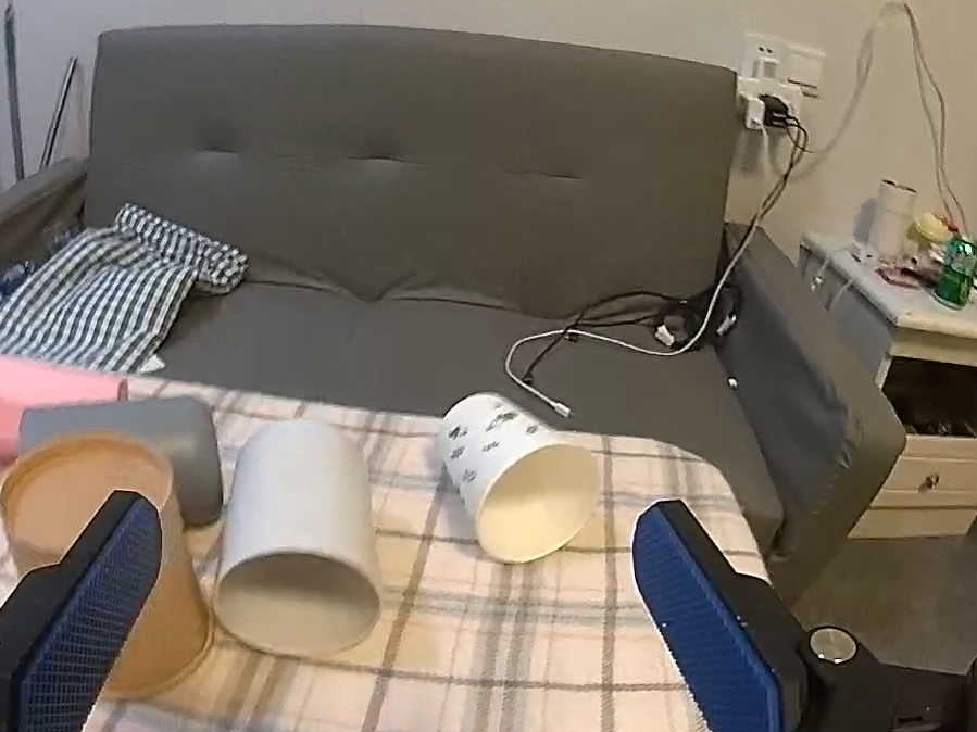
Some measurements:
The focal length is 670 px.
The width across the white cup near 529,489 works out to 6.1 centimeters.
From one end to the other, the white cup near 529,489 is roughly 9.6 centimeters.
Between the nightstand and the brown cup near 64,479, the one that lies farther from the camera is the nightstand.
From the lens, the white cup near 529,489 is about 34.9 centimeters away.
